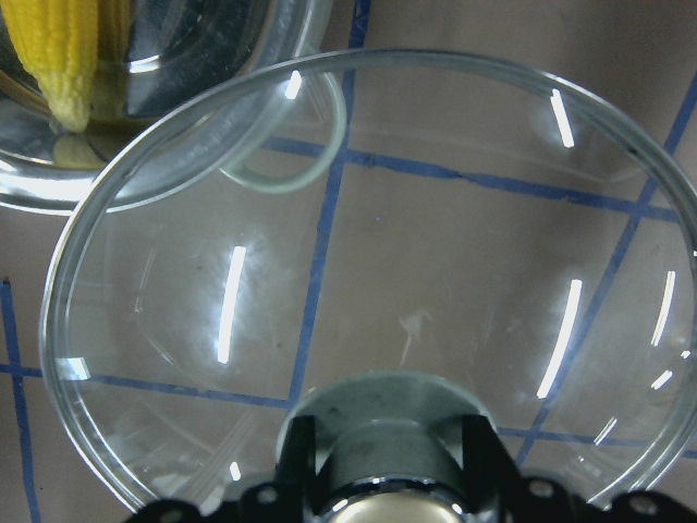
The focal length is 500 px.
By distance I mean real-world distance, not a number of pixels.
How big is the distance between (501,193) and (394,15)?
0.146 m

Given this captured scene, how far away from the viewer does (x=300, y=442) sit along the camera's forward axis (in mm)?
136

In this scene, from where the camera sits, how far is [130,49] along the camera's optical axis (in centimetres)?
30.6

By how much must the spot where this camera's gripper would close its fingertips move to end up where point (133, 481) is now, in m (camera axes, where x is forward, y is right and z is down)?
(0.050, -0.104, 0.033)

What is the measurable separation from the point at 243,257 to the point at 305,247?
0.048 metres

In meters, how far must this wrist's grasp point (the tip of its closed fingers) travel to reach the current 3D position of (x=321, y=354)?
0.280

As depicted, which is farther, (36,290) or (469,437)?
(36,290)

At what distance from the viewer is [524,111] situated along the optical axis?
1.147 feet

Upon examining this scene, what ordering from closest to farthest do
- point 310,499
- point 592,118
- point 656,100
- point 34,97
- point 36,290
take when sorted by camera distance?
1. point 310,499
2. point 592,118
3. point 34,97
4. point 656,100
5. point 36,290

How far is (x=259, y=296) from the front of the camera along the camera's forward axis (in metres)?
0.402

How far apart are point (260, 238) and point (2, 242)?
0.644 ft

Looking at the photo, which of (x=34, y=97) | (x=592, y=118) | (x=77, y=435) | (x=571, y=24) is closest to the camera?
(x=592, y=118)

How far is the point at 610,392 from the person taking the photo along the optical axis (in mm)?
411

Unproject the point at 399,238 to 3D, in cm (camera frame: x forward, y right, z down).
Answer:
(38.9, 3.4, -1.6)

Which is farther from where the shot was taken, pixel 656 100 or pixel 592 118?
pixel 656 100

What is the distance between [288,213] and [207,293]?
3.50 inches

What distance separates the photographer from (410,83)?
1.112ft

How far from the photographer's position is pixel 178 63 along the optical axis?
30.9cm

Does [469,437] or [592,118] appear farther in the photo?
[592,118]

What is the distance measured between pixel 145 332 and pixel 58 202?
15.6cm

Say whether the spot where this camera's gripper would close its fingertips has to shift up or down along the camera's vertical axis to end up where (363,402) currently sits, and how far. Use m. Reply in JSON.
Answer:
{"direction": "up", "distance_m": 0.018}

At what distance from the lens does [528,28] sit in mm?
326

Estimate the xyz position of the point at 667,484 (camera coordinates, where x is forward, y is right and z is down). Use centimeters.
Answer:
(52.9, 33.0, 24.0)

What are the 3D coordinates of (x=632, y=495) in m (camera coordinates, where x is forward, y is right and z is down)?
(0.105, 0.058, 0.050)

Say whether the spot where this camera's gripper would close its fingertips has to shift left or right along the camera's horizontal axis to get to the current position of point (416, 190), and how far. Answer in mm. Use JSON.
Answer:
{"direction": "right", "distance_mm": 35}

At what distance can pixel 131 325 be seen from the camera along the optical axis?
14.76 inches

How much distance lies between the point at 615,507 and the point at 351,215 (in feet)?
0.966
